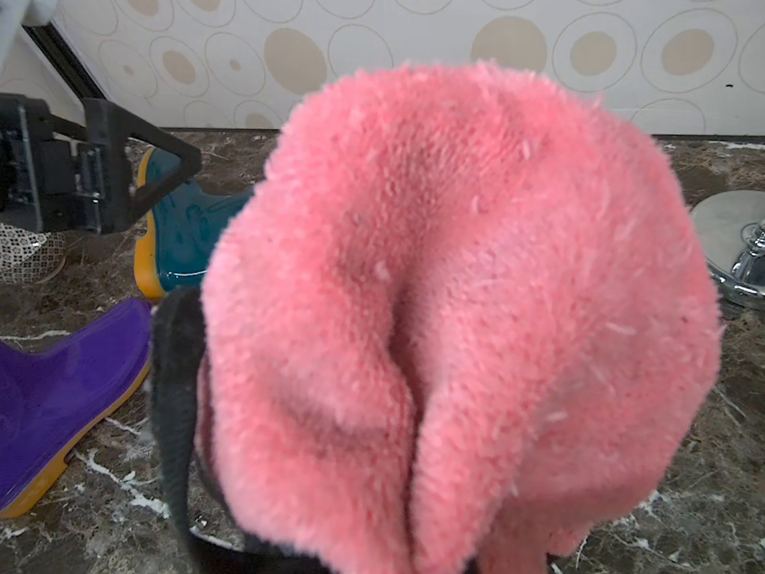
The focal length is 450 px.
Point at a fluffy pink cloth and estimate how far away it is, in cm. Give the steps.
Pixel: (459, 294)
Edges: (324, 562), (585, 103)
Apparent size = √((585 − 324)² + (562 − 103)²) = 528 px
Actual size ≈ 8.0 cm
Depth = focal length × actual size ÷ apparent size = 450 × 8.0 ÷ 528 = 6.8 cm
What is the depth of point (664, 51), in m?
0.575
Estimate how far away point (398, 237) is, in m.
0.075
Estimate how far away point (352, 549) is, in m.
0.065
